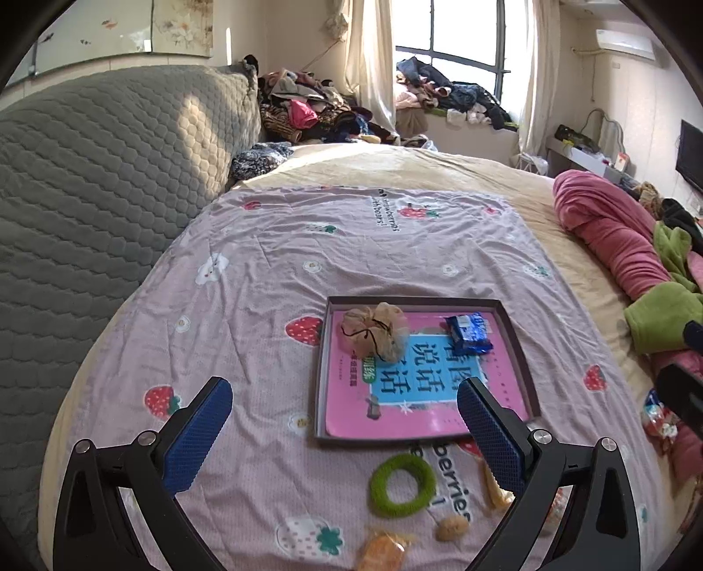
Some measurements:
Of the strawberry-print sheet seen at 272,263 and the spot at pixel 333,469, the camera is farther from the strawberry-print sheet seen at 272,263.
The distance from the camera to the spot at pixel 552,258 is 579mm.
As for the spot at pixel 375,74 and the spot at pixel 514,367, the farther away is the spot at pixel 375,74.
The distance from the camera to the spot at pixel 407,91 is 1922mm.
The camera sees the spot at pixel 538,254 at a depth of 574mm.
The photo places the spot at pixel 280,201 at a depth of 730mm.
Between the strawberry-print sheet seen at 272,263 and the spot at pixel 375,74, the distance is 2195mm.
